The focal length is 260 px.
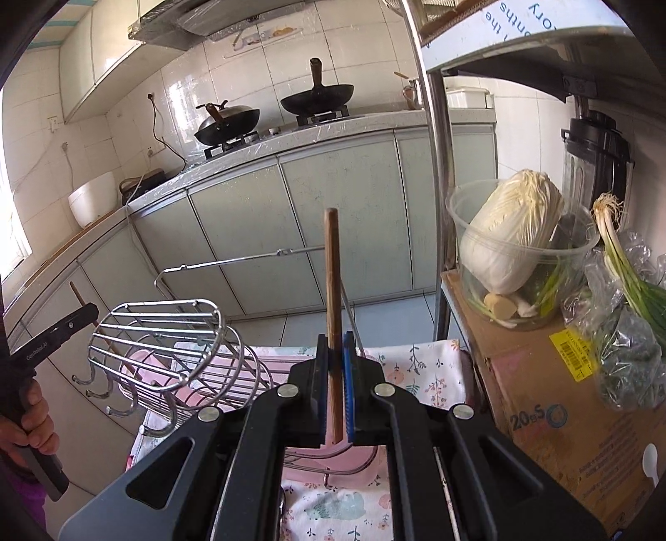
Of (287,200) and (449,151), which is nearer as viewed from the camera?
(449,151)

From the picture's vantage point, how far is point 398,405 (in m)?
0.071

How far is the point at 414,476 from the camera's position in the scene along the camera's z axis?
4.3 cm

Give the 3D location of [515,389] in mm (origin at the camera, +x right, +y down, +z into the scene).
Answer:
(220, 139, 231)

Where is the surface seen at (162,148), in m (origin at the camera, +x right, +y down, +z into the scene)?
(-1.089, -0.800, 1.211)

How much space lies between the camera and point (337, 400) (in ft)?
0.357

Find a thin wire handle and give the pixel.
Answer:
(200,265)

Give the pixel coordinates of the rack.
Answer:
[167, 346]

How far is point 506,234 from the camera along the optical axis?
0.265 m

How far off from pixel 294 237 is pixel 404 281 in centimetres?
49.2

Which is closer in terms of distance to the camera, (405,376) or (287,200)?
(405,376)

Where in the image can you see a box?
(554, 395)

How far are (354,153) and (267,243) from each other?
46.9cm

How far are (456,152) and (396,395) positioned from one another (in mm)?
903

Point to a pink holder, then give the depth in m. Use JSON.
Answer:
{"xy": [358, 454], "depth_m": 0.176}

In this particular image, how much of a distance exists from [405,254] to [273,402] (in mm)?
972

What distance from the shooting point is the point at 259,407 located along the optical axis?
0.222 ft

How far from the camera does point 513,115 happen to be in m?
0.539

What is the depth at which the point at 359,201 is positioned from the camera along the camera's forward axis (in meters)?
0.872

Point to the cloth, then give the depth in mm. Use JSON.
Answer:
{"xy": [425, 375], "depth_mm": 306}

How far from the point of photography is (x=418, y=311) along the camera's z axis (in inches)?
42.20

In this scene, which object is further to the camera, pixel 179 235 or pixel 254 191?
pixel 179 235

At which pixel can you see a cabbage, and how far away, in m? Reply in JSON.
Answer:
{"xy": [512, 229], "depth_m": 0.263}
